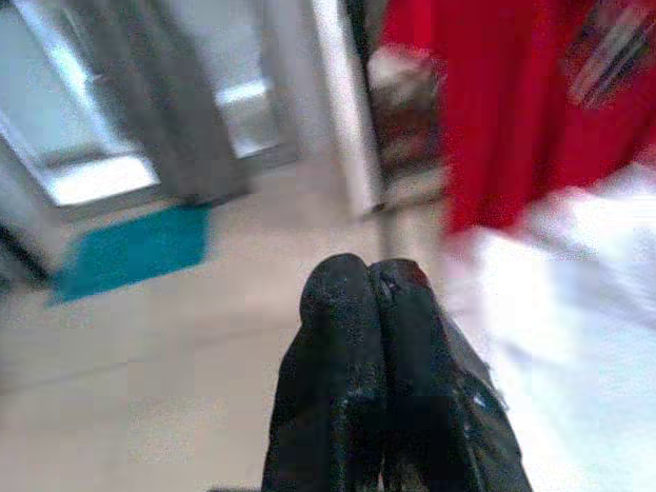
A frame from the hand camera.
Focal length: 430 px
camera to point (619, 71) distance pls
17.4 in
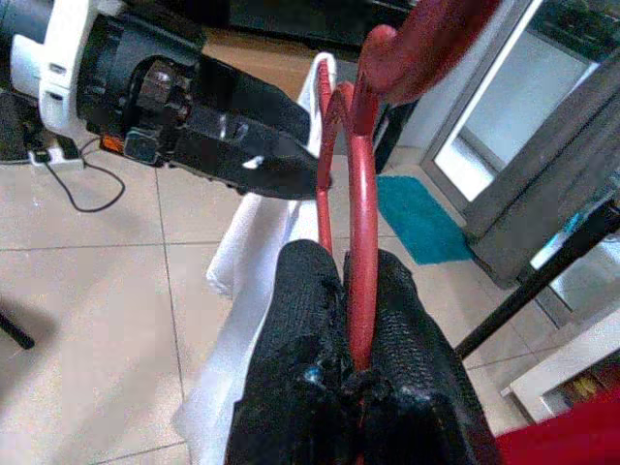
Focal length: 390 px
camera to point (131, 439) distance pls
30.2 in
